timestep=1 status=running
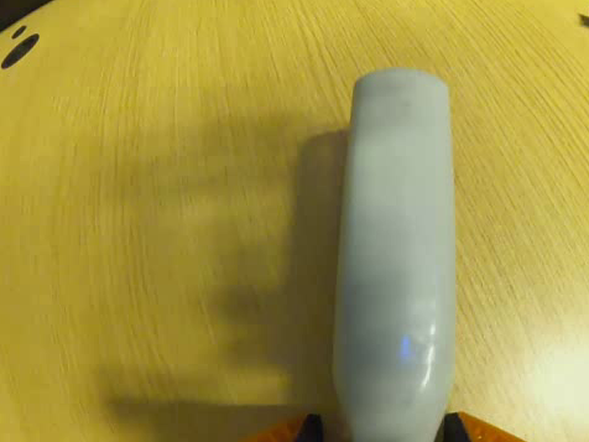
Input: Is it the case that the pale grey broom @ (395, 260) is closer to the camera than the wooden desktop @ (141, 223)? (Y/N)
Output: Y.
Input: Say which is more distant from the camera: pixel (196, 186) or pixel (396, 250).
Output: Pixel (196, 186).
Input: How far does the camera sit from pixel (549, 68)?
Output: 17.6 cm.
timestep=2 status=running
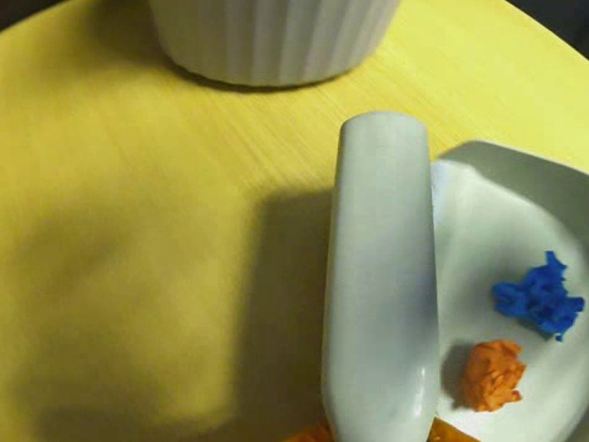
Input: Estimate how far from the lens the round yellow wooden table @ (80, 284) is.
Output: 17.7 cm.
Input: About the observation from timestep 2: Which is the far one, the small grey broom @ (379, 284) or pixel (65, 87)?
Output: Pixel (65, 87).
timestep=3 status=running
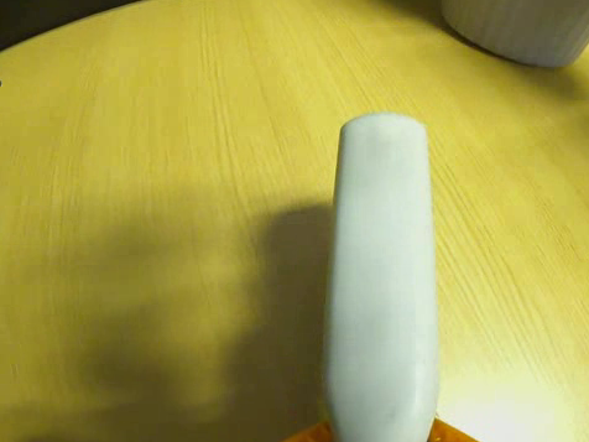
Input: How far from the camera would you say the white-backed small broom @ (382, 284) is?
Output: 11.4 cm.
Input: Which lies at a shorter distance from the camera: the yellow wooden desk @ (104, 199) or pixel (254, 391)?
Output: Pixel (254, 391).
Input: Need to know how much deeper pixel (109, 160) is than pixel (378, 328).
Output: 13.9 cm.
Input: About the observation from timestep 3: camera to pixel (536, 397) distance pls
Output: 16.5 cm.
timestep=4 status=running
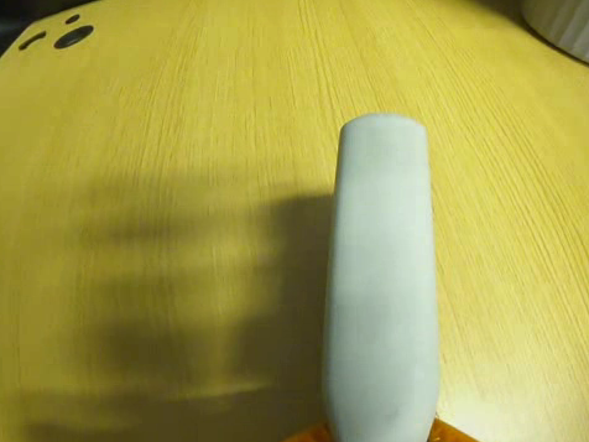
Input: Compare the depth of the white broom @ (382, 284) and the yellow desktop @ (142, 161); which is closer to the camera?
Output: The white broom.
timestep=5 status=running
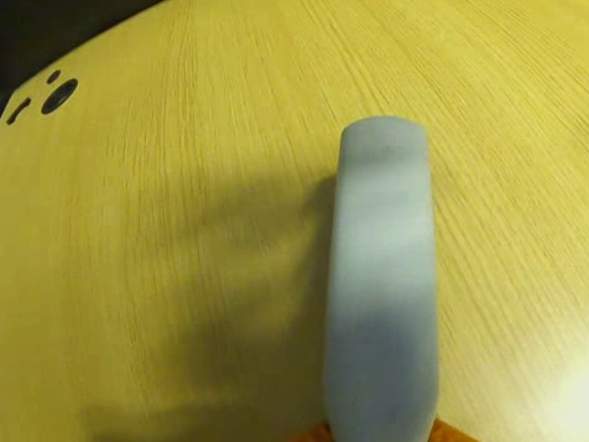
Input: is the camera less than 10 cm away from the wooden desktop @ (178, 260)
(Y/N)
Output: N.
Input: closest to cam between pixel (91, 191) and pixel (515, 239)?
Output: Pixel (515, 239).
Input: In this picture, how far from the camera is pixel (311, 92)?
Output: 25.5 cm.
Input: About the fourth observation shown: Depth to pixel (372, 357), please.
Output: 10.4 cm.
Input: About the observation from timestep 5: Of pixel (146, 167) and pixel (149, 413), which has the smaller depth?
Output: Pixel (149, 413).
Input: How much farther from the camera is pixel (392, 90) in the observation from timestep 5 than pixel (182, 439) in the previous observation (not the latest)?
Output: 7.6 cm.
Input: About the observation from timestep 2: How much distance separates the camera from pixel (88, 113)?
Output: 21.5 cm.
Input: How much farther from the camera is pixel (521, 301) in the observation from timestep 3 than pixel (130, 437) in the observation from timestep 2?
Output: 4.5 cm.
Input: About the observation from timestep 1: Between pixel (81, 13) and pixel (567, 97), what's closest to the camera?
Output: Pixel (567, 97).
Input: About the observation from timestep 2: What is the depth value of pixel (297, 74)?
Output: 21.0 cm.
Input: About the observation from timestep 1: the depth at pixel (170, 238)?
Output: 17.6 cm.
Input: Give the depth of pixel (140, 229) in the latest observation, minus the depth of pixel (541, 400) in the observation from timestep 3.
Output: 7.8 cm.
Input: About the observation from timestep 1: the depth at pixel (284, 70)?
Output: 20.1 cm.
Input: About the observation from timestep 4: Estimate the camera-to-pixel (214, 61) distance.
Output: 28.9 cm.
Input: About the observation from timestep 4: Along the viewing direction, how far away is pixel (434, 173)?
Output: 22.9 cm.
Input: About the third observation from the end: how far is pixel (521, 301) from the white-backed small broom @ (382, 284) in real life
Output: 13.4 cm.
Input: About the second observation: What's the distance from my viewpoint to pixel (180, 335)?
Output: 17.3 cm.
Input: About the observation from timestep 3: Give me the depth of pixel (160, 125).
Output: 26.1 cm.
